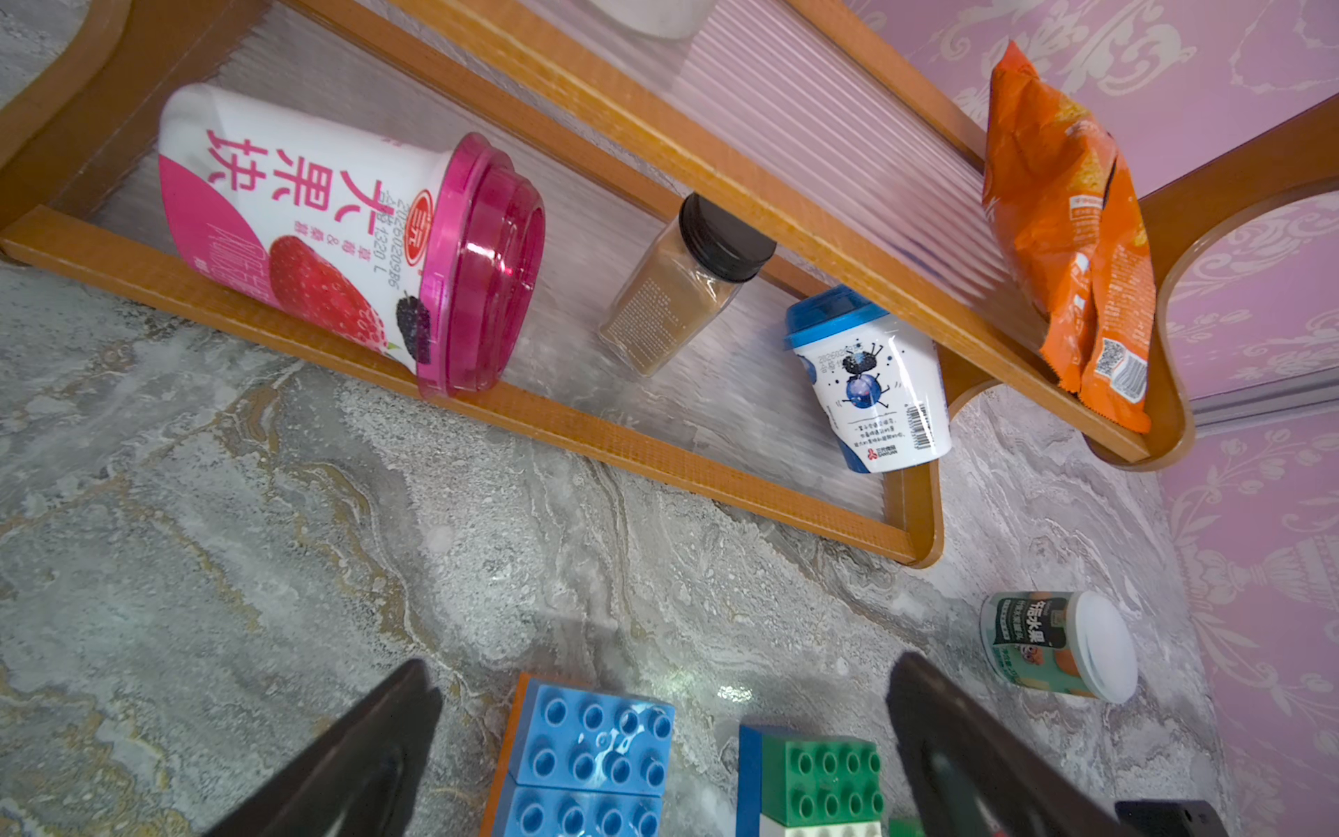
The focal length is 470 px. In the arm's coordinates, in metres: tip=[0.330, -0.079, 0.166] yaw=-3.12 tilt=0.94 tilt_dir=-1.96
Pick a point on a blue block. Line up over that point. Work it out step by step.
Blue block: at (593, 742)
Going straight down, the gripper lands at: (506, 635)
Error right in the picture: about 0.030 m
Error up in the picture: about -0.036 m
Picture right, in the arm's axes = (cos(yaw), sin(yaw)) = (cos(-3.12), sin(-3.12)) = (-1.000, -0.022)
Picture up, in the arm's axes = (-sin(yaw), cos(yaw)) = (0.022, -1.000)
Move = error right * picture right + error up * picture up = 0.030 * (-1.000, -0.022) + (-0.036) * (0.022, -1.000) = (-0.031, 0.035) m
Goal = tip + move = (0.330, -0.079) + (-0.031, 0.035) = (0.299, -0.044) m
Length of the move = sqrt((-0.031)^2 + 0.035^2) = 0.047 m
Lined up before moving (within 0.02 m)? 0.047 >= 0.02, so no
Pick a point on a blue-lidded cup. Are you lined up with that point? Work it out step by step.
Blue-lidded cup: at (867, 358)
Going straight down, the gripper lands at: (506, 635)
Error right in the picture: about 0.181 m
Error up in the picture: about 0.144 m
Picture right, in the arm's axes = (cos(yaw), sin(yaw)) = (cos(-3.12), sin(-3.12)) = (-1.000, -0.022)
Picture up, in the arm's axes = (-sin(yaw), cos(yaw)) = (0.022, -1.000)
Move = error right * picture right + error up * picture up = 0.181 * (-1.000, -0.022) + 0.144 * (0.022, -1.000) = (-0.178, -0.148) m
Goal = tip + move = (0.330, -0.079) + (-0.178, -0.148) = (0.152, -0.227) m
Length of the move = sqrt((-0.178)^2 + (-0.148)^2) = 0.231 m
Lined up (within 0.02 m)? 0.231 >= 0.02, so no
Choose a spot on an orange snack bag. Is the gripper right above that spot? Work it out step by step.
Orange snack bag: at (1048, 149)
Going straight down, the gripper lands at: (506, 635)
Error right in the picture: about 0.169 m
Error up in the picture: about 0.186 m
Picture right, in the arm's axes = (cos(yaw), sin(yaw)) = (cos(-3.12), sin(-3.12)) = (-1.000, -0.022)
Picture up, in the arm's axes = (-sin(yaw), cos(yaw)) = (0.022, -1.000)
Move = error right * picture right + error up * picture up = 0.169 * (-1.000, -0.022) + 0.186 * (0.022, -1.000) = (-0.165, -0.190) m
Goal = tip + move = (0.330, -0.079) + (-0.165, -0.190) = (0.165, -0.269) m
Length of the move = sqrt((-0.165)^2 + (-0.190)^2) = 0.252 m
Lined up (within 0.02 m)? 0.252 >= 0.02, so no
